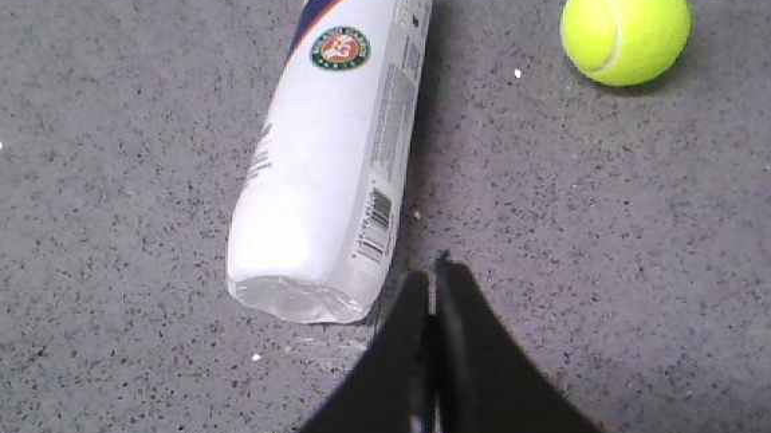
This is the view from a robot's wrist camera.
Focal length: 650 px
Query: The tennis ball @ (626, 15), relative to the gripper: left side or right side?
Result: right
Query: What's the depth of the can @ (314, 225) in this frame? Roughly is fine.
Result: approximately 26 centimeters
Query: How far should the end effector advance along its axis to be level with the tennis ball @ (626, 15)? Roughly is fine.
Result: approximately 23 centimeters
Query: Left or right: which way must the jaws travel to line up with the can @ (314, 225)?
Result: left
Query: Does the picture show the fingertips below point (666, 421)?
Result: no
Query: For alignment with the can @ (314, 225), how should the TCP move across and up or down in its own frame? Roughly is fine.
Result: 5 centimeters left, 5 centimeters down
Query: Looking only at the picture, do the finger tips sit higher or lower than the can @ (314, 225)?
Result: lower
